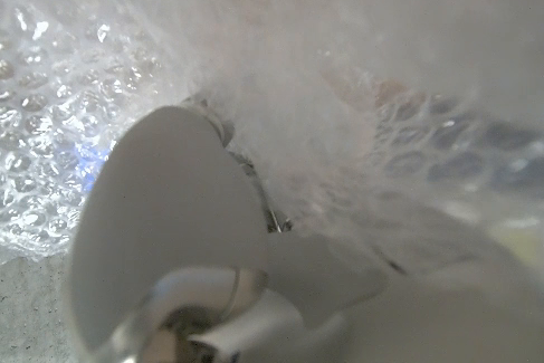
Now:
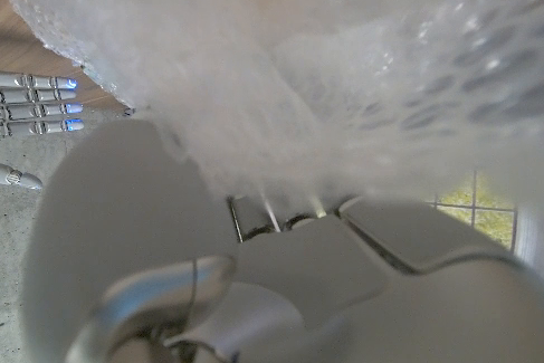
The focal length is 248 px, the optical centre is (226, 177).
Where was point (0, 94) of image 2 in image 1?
moved
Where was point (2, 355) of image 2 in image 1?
out of view
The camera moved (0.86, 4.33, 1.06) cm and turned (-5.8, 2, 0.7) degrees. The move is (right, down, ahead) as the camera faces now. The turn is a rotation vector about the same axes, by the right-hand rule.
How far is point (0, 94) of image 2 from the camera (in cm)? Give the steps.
Match in image 1: it moved, so can't triangulate
Depth by eye: about 33.5 cm
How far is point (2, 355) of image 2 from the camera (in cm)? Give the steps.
Match in image 1: out of view, so can't triangulate
Depth by eye: about 71.0 cm
